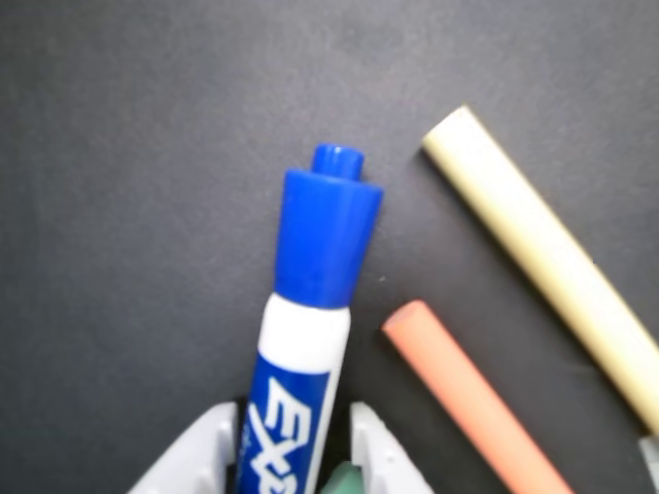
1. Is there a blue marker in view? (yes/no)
Yes.
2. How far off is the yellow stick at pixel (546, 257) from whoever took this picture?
2.7in.
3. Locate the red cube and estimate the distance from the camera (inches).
I don't see a red cube.
